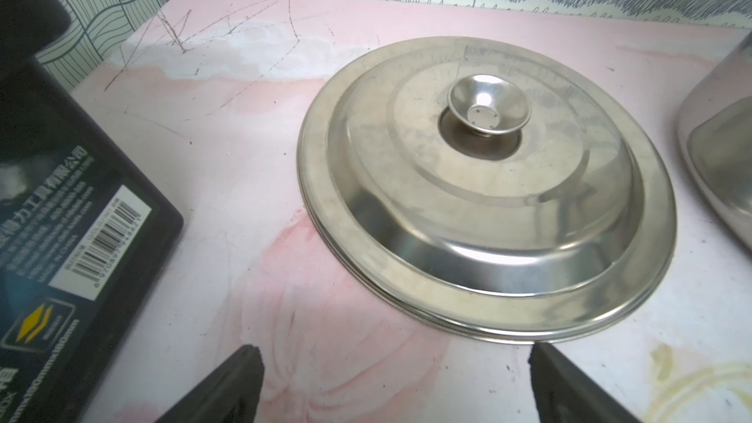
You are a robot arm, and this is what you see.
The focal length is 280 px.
Question: Measured only along the gripper's pointing direction, how far away from the fingertips is the round lid seen at column 485, row 186? Round it.
Answer: 9cm

Question: With a tolerance of 5cm, is the gripper pointed at the yellow toolbox seen at column 65, row 238? Return a boolean.
Answer: False

Question: Identify whether the round lid seen at column 485, row 186 is left or right of the gripper in the image.
Answer: Right

Question: How far past the fingertips, in the pointing direction, is the yellow toolbox seen at column 65, row 238? Round it.
Answer: 2cm

Question: Report the round lid seen at column 485, row 186's offset above or below the gripper's aim line in the tool frame. Round it.
Answer: 2cm up

